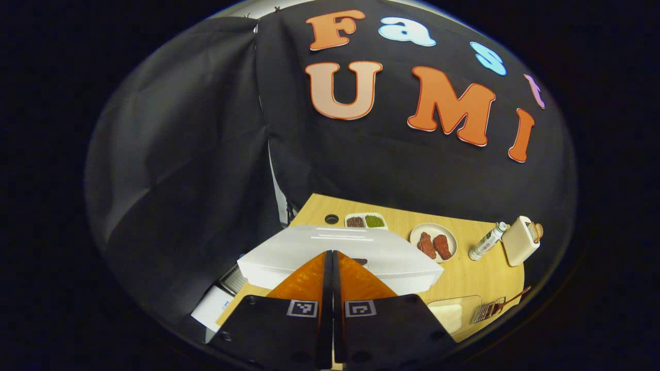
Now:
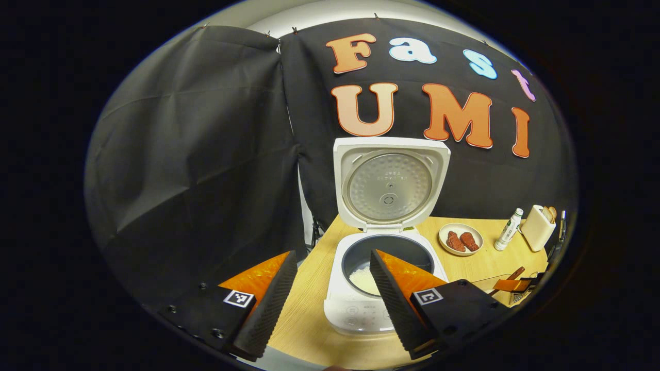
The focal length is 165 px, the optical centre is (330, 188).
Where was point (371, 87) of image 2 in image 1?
[350, 65]
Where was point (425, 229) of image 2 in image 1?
[396, 226]
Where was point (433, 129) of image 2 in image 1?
[419, 116]
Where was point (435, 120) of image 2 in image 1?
[424, 108]
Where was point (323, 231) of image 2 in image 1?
[296, 212]
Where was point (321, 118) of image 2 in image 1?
[294, 97]
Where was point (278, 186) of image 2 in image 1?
[246, 171]
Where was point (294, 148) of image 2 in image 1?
[264, 129]
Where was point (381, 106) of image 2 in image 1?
[360, 86]
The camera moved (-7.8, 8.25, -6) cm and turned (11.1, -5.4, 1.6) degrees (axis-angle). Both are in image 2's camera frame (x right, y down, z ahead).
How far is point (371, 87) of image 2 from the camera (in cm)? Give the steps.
Same point in image 1: (350, 65)
Lens distortion: too large to triangulate
Depth by eye ≈ 65.2 cm
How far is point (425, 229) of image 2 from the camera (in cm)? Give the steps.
Same point in image 1: (396, 226)
Lens distortion: too large to triangulate
Depth by eye ≈ 58.4 cm
